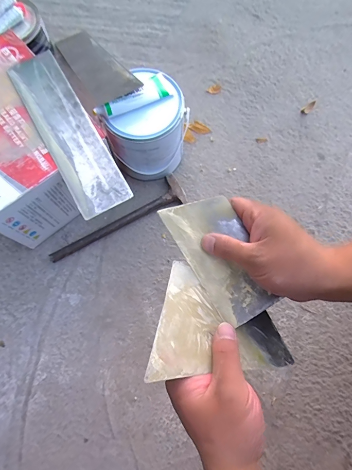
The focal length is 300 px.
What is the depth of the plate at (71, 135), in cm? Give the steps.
Opposite edges: (30, 59), (110, 209)
True span ≈ 29.6 cm
Span in pixels = √((110 - 30)² + (209 - 59)²) = 170 px
Distance = focal length · true span / span in pixels = 300 · 29.6 / 170 = 52.2 cm
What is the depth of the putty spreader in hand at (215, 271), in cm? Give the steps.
Opposite edges: (190, 202), (258, 314)
True span ≈ 13.9 cm
Span in pixels = √((258 - 190)² + (314 - 202)²) = 131 px
Distance = focal length · true span / span in pixels = 300 · 13.9 / 131 = 31.8 cm
